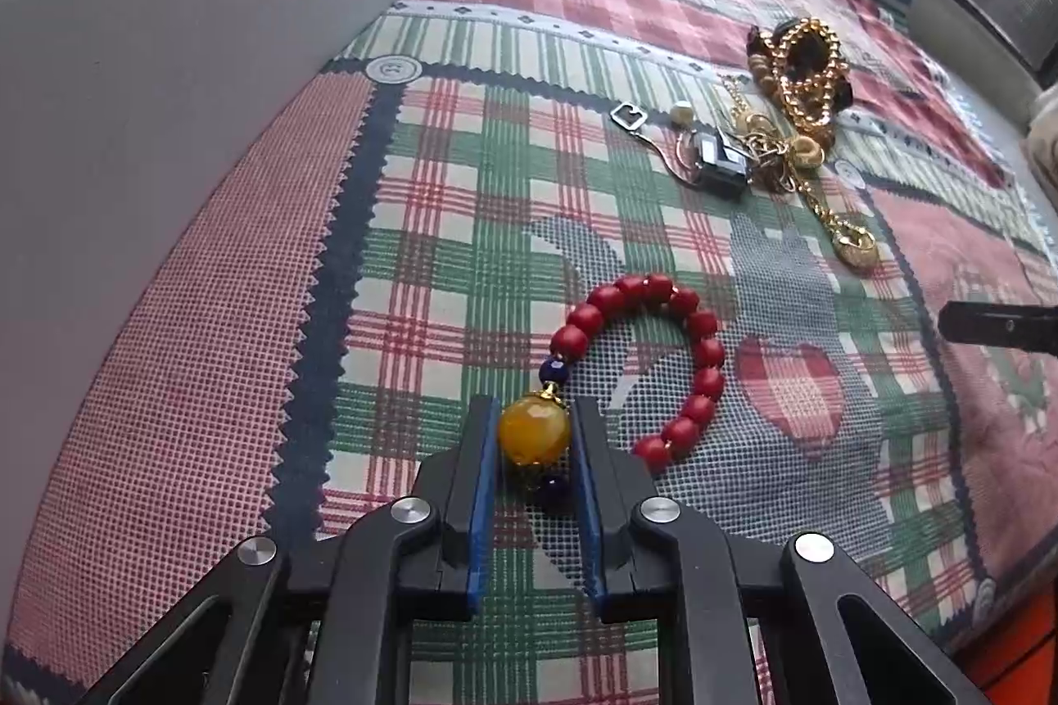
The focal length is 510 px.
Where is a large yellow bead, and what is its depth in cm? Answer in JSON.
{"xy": [535, 425], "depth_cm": 11.1}
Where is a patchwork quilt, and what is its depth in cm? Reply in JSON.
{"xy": [390, 263], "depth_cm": 14.0}
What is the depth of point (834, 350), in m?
0.164
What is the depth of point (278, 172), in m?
0.149
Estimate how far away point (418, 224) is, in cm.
14.9
